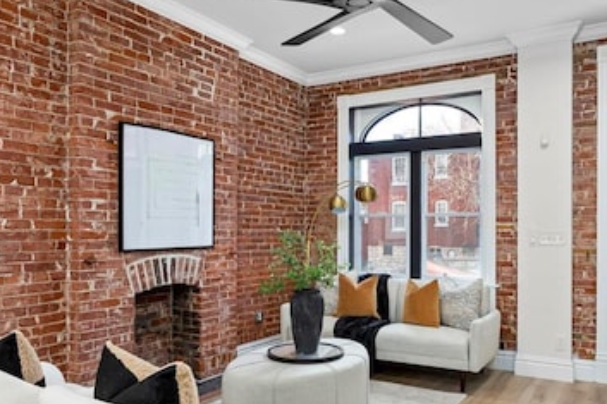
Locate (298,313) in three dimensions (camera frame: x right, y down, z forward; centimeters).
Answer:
(-3, 75, 345)

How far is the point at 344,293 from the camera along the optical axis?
200 inches

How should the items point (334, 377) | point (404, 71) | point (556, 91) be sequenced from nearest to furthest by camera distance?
1. point (334, 377)
2. point (556, 91)
3. point (404, 71)

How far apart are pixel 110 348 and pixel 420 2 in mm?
3473

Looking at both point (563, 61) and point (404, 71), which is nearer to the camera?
point (563, 61)

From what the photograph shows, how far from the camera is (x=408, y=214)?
18.4ft

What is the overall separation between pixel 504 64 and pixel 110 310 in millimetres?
4145

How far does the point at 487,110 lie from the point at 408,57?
1.02 metres

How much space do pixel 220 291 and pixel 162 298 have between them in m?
0.50

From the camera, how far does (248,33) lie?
491 cm

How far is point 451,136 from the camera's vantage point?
17.6ft

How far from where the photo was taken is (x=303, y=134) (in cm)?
621

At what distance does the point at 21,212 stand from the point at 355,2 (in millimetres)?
2444

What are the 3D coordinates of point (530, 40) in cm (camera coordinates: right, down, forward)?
(208, -147, 468)

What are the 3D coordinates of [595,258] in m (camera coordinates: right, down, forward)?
(2.61, 0.51, 4.43)

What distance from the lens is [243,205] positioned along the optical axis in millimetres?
5359

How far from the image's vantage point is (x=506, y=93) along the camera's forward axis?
5.00 m

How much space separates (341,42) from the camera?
5064 mm

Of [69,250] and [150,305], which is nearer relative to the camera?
[69,250]

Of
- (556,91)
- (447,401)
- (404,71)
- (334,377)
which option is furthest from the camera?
(404,71)

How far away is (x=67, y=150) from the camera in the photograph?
145 inches

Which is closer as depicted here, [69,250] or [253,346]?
[69,250]

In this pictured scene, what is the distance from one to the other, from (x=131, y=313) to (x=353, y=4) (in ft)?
8.72
